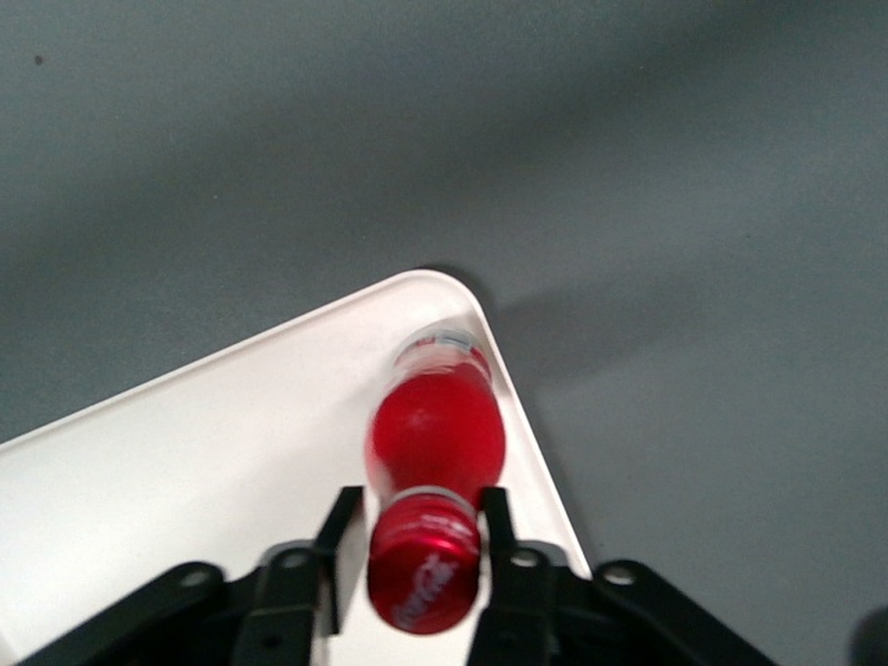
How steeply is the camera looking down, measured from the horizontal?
79 degrees

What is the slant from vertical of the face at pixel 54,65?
90 degrees

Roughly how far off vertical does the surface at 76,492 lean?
90 degrees

